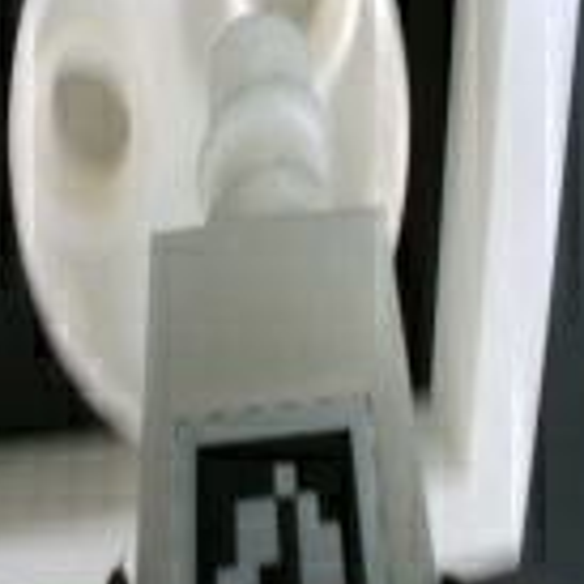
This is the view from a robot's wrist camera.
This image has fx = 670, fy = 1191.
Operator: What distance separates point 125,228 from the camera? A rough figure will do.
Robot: approx. 183 millimeters
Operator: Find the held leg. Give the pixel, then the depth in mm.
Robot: 283,453, 79 millimeters
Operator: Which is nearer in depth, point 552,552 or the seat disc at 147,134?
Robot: the seat disc at 147,134
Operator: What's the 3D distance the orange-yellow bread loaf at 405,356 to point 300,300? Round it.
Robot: orange-yellow bread loaf not visible
